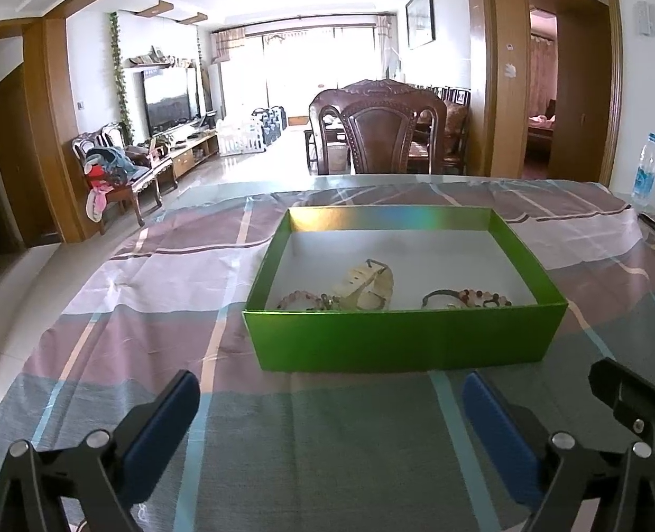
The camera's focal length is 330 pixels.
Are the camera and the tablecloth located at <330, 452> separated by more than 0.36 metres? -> nope
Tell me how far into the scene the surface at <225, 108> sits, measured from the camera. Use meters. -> roughly 5.231 metres
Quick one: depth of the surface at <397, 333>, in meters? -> roughly 0.245 metres
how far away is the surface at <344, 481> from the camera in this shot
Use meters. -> roughly 0.192 metres
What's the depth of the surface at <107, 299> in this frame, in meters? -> roughly 0.392 metres
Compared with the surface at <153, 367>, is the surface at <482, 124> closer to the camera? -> nope
